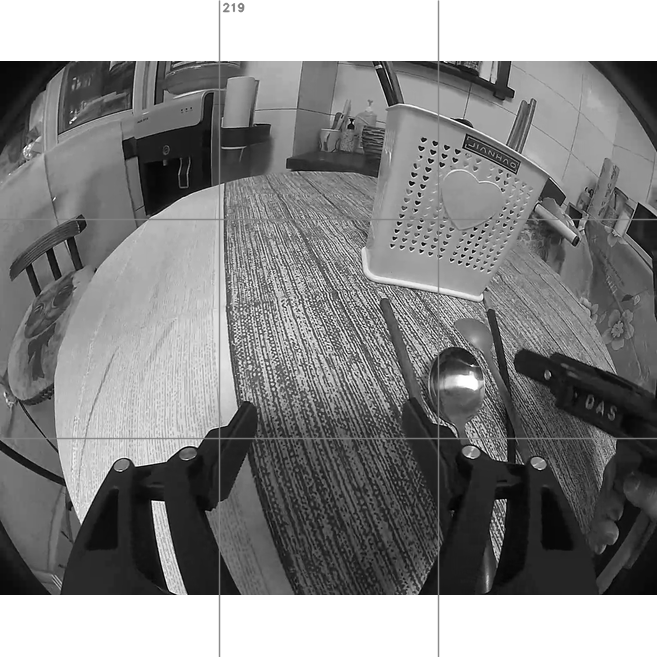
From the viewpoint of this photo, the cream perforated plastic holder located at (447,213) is sixteen centimetres away.
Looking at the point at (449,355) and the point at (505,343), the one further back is the point at (505,343).
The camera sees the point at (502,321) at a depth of twenty-one centimetres.
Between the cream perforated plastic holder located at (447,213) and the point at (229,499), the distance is twenty-three centimetres.
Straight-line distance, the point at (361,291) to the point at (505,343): fourteen centimetres.
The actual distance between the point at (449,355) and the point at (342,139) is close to one hundred five centimetres.
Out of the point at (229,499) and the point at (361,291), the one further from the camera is the point at (361,291).
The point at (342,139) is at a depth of eighty centimetres.
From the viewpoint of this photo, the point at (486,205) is fifteen centimetres away.
